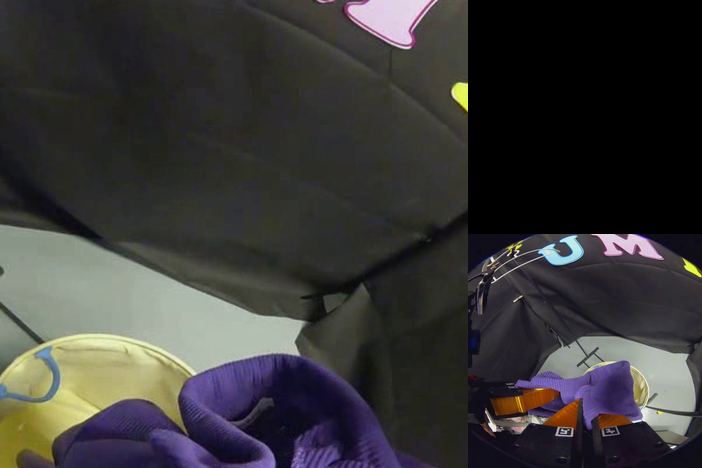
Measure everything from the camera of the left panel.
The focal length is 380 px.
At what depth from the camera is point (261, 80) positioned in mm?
474

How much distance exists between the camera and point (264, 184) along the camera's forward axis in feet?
2.000

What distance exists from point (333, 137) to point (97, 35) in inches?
14.18

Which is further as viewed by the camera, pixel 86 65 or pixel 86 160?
pixel 86 160

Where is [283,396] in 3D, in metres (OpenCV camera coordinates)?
(0.026, 0.083, 0.157)

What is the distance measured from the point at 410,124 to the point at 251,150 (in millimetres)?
246

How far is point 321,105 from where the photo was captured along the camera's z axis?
48.9 cm

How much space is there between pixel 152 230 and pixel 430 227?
0.526 meters

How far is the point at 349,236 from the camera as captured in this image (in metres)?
0.655

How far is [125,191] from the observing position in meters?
0.661

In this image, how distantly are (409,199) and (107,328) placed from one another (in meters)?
0.679

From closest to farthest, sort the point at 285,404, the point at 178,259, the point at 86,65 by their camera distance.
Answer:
the point at 285,404 → the point at 86,65 → the point at 178,259

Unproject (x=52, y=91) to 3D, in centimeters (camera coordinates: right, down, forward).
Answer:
(-25.8, -26.8, 49.8)

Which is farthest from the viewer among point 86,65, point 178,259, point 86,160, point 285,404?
point 178,259

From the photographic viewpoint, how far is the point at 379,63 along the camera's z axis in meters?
0.422

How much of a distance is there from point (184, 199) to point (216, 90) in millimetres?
240

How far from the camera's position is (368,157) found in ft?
1.737

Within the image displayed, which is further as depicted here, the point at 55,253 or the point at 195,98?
the point at 55,253

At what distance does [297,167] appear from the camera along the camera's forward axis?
0.572m

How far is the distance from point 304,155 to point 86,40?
36.2cm

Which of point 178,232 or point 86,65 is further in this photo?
point 178,232

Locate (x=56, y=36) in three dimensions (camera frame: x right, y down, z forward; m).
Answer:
(-0.221, -0.341, 0.426)

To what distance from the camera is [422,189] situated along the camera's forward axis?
555 millimetres
